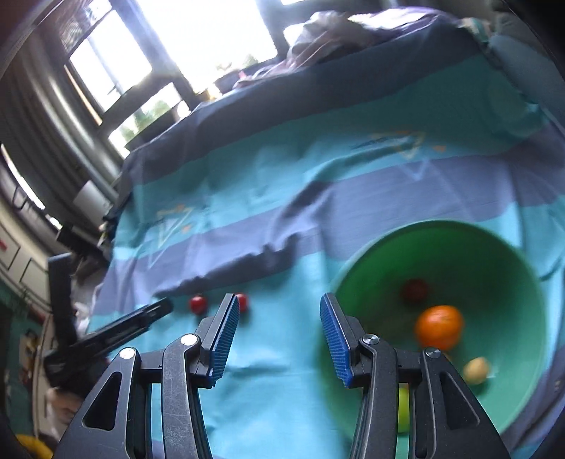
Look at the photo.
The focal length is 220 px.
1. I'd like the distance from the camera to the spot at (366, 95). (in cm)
Somewhere near 41.9 centimetres.
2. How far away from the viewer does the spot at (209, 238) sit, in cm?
Roughly 41.7 centimetres from the viewpoint.
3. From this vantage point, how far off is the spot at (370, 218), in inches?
It's roughly 11.5 inches from the lens.
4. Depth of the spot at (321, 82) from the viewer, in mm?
I'd say 427 millimetres.
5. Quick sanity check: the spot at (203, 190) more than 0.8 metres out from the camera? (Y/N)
N
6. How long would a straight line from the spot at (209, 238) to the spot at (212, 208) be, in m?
Straight line: 0.096 metres.
